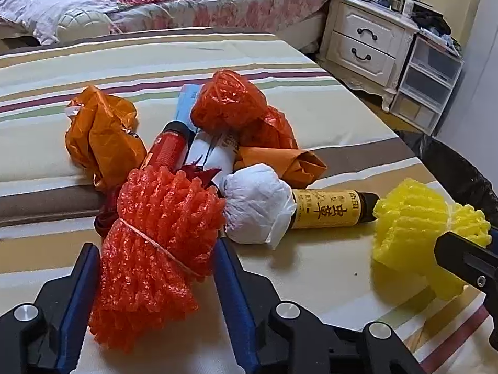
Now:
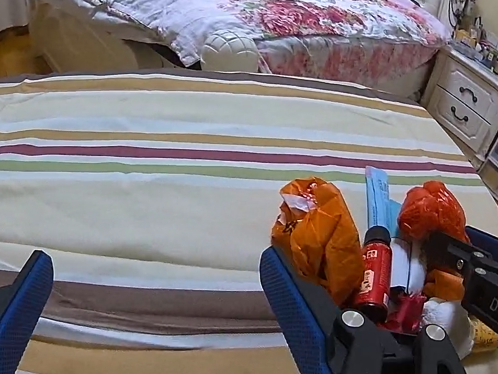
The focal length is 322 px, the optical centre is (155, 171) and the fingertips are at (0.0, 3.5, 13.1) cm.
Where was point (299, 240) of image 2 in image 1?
[69, 137]
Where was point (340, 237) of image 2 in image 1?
[99, 123]
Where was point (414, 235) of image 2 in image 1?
[206, 123]
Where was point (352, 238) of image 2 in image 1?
[108, 120]
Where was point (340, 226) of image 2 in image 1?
[98, 114]
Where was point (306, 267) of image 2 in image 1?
[81, 158]
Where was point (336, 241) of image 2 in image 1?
[96, 128]
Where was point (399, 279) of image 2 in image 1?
[194, 160]
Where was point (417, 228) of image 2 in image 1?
[207, 117]
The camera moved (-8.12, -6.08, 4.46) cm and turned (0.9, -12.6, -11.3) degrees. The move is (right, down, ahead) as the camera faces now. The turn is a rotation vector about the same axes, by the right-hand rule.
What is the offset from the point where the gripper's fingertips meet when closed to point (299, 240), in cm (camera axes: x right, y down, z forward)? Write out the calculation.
In image 1: (69, 137)
Lens distortion: too large to triangulate
Estimated depth ≈ 15.6 cm
Right of the camera ≈ 7.6 cm
Down from the camera ≈ 3.7 cm
Offset = (right, down, depth) - fingertips = (7.6, 3.7, 15.6) - (0.0, 3.5, 13.1) = (7.6, 0.2, 2.5) cm
Would closing now pinch that exact spot? no
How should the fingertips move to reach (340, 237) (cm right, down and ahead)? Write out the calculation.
In image 1: (99, 123)
Lens distortion: too large to triangulate
Estimated depth ≈ 14.3 cm
Right of the camera ≈ 9.5 cm
Down from the camera ≈ 3.4 cm
Offset = (right, down, depth) - fingertips = (9.5, 3.4, 14.3) - (0.0, 3.5, 13.1) = (9.5, -0.1, 1.2) cm
Would closing now pinch that exact spot? no
